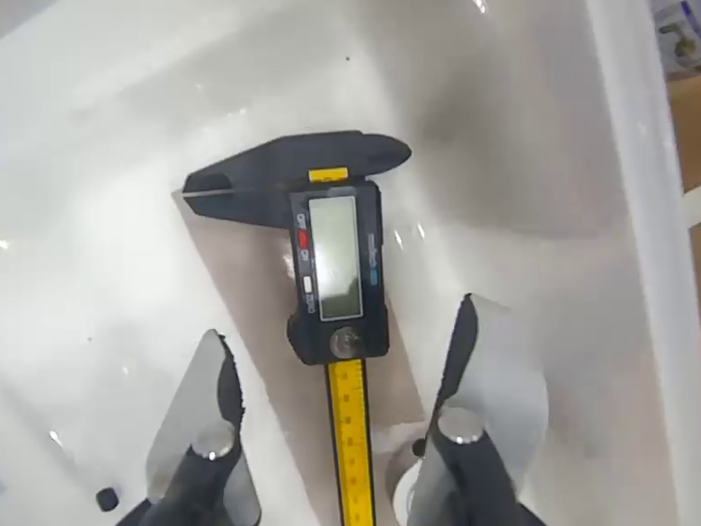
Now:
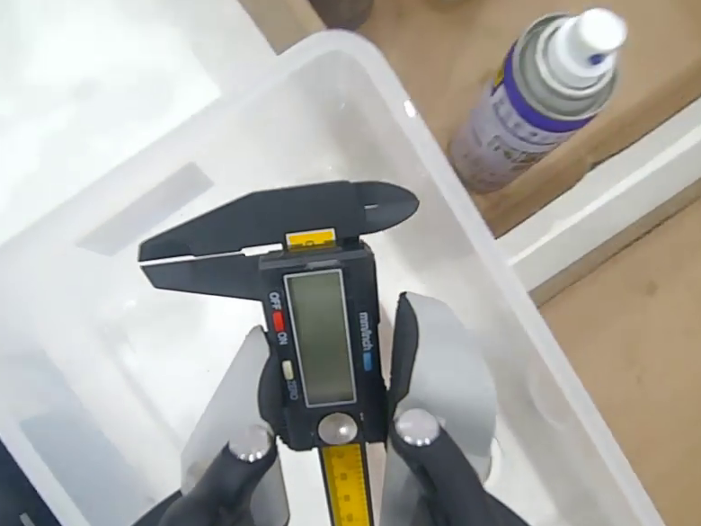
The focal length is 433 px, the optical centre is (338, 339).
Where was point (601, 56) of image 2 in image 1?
out of view
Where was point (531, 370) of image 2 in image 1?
[625, 469]
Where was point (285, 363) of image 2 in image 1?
moved
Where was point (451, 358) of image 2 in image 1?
moved
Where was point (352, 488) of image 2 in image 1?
moved
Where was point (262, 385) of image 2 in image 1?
moved
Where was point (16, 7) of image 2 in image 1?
out of view
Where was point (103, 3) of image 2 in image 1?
out of view
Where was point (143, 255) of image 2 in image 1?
moved
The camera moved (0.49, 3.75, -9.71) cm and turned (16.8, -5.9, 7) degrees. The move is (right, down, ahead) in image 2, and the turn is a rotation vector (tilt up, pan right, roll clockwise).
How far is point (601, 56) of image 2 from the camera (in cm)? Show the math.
In image 1: out of view, so can't triangulate
Depth by eye ~ 14.3 cm
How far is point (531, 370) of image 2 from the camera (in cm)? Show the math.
In image 1: (625, 469)
Lens distortion: too large to triangulate
Depth by eye ~ 18.2 cm
